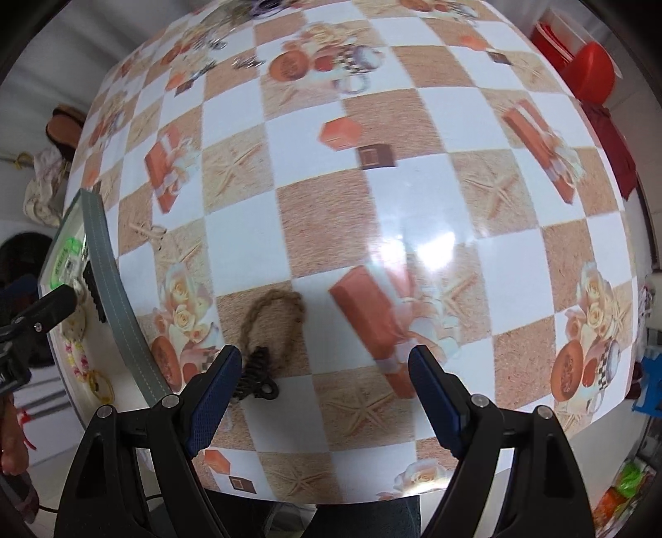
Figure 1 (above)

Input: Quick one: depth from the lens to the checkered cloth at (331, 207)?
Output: about 164 mm
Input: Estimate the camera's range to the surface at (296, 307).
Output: about 168 mm
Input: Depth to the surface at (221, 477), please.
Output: about 178 mm
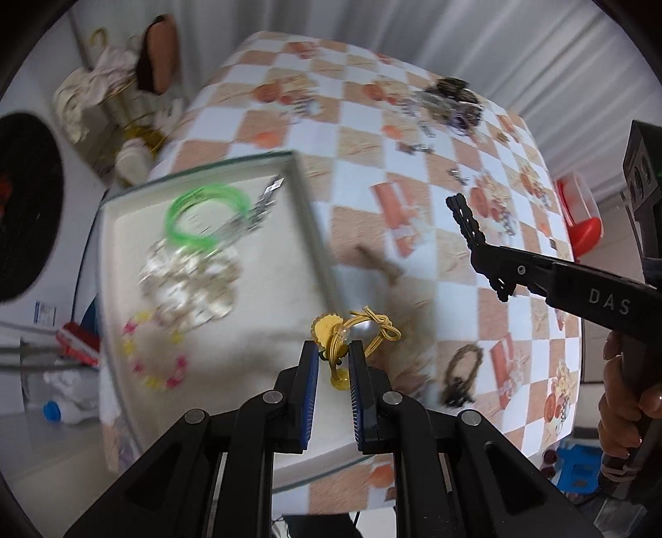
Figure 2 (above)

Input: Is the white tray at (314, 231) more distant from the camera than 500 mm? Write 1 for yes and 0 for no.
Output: 0
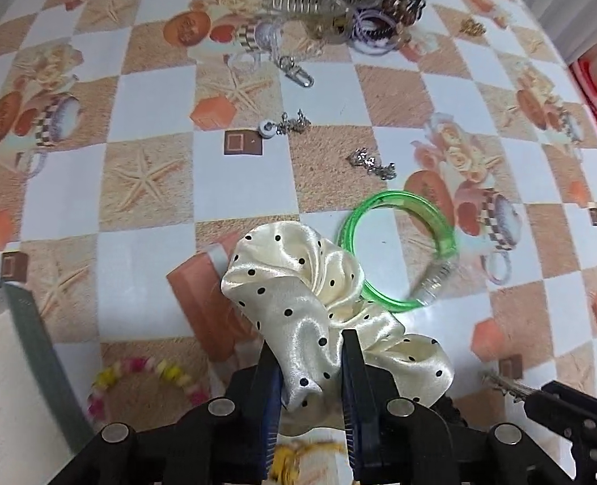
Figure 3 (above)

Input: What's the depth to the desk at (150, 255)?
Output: about 192 mm
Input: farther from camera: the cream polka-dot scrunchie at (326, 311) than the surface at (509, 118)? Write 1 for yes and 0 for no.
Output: 0
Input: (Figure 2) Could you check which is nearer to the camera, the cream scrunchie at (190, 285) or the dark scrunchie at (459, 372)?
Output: the cream scrunchie
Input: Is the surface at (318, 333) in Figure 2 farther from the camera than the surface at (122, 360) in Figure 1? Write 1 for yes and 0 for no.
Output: 0
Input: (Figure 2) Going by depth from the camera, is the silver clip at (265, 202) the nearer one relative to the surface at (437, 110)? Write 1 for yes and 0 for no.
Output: 1
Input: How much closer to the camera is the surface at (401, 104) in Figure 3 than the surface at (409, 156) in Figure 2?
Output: 51 mm
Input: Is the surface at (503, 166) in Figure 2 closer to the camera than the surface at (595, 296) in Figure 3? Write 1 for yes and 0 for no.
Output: 0
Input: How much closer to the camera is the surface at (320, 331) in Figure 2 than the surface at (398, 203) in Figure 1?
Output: 35 mm
